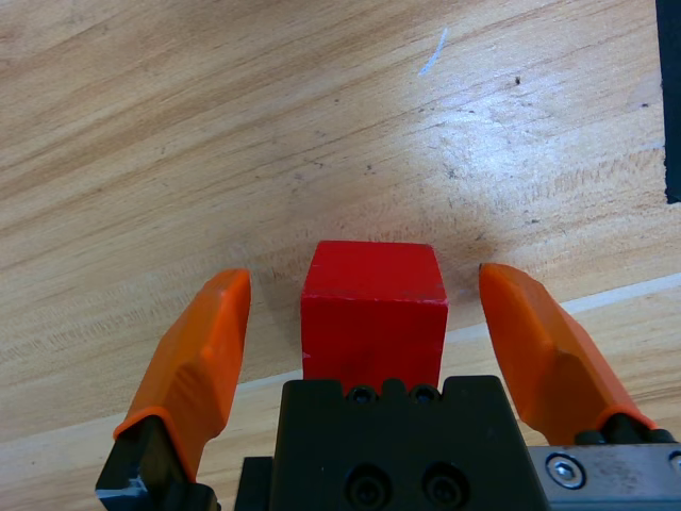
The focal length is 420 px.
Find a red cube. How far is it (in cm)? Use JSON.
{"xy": [375, 297], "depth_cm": 11.1}
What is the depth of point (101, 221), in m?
0.155
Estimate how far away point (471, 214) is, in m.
0.142
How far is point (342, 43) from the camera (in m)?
0.124
